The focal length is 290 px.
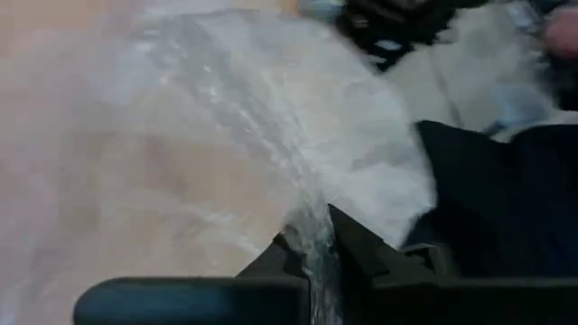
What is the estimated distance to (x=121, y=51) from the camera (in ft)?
0.784

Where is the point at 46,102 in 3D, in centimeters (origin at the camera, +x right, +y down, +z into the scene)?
(-17.0, -4.4, 20.1)

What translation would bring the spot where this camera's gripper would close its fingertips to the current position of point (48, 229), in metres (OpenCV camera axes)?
(-0.157, 0.019, 0.065)

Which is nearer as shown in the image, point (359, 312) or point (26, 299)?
point (359, 312)

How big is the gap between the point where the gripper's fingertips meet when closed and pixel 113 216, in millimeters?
154

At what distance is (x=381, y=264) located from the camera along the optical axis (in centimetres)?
6.2

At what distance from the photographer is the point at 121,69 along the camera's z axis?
0.769 ft

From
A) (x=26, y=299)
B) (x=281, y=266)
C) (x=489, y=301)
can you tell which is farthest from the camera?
(x=26, y=299)

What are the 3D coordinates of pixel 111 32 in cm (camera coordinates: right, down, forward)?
(-15.0, -11.1, 24.1)

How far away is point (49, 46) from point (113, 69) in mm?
43

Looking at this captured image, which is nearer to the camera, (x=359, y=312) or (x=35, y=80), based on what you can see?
(x=359, y=312)

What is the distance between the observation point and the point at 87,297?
3.4 centimetres

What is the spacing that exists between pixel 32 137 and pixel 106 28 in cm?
11.0

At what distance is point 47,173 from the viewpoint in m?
0.186

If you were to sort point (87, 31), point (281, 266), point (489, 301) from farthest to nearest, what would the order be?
point (87, 31) → point (281, 266) → point (489, 301)

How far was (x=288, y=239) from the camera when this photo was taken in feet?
0.244

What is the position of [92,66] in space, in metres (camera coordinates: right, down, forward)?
(-0.155, -0.078, 0.225)

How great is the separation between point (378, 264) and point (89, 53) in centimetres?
26.6

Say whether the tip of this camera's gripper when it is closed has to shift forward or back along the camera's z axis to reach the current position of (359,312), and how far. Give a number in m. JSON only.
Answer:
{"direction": "back", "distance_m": 0.045}

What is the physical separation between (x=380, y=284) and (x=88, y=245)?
19.3cm

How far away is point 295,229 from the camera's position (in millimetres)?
80

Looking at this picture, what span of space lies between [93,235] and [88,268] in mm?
20

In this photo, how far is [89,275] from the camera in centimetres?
17.5

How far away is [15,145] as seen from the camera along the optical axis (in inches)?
7.24

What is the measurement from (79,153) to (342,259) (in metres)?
0.204

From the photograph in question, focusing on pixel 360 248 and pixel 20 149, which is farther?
pixel 20 149

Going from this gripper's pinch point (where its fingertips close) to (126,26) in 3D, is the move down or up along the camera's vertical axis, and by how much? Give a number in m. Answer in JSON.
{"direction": "up", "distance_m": 0.139}
